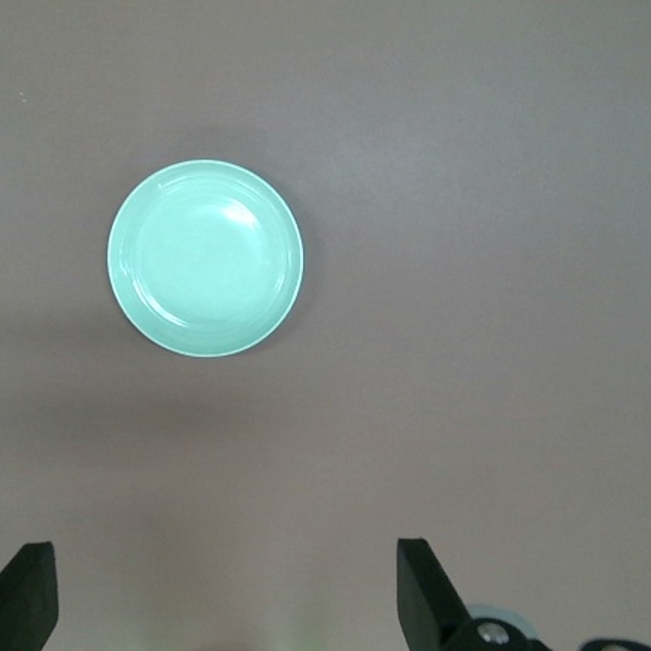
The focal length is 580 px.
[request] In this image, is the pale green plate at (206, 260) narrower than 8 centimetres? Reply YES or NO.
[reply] NO
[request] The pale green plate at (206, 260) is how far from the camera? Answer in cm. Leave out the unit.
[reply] 60.5
